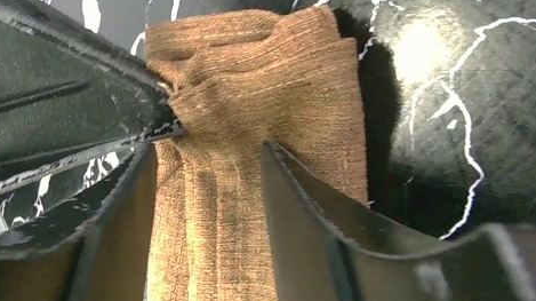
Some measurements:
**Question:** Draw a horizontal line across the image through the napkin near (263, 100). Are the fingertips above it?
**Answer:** No.

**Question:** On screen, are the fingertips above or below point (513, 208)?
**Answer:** The fingertips appear above point (513, 208) in the photo.

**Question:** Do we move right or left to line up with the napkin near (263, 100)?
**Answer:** The napkin near (263, 100)? right.

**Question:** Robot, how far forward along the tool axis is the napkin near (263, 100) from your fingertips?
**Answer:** 0.6 centimetres in the pointing direction.

